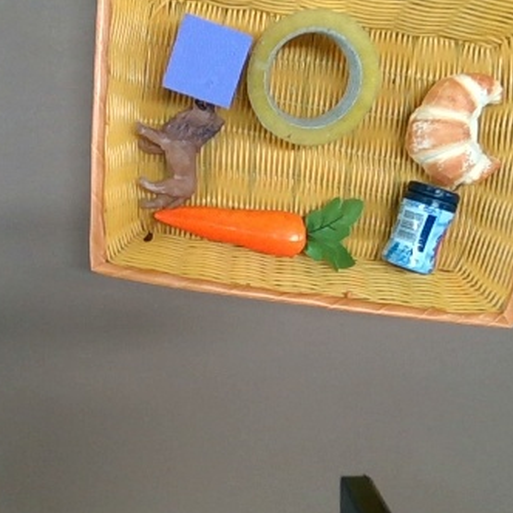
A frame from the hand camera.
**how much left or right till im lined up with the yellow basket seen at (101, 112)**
Left: 7.4 cm.

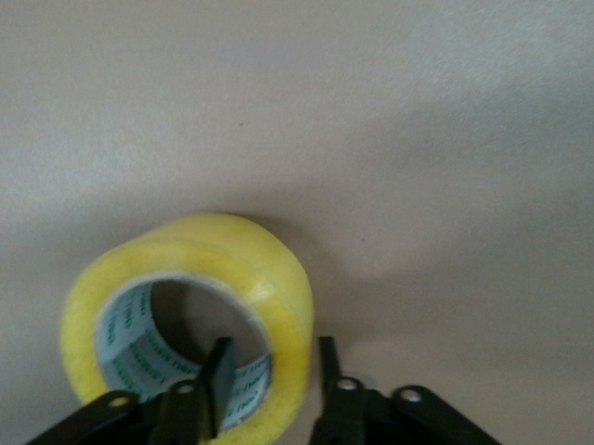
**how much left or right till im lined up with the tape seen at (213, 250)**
Left: 2.1 cm.

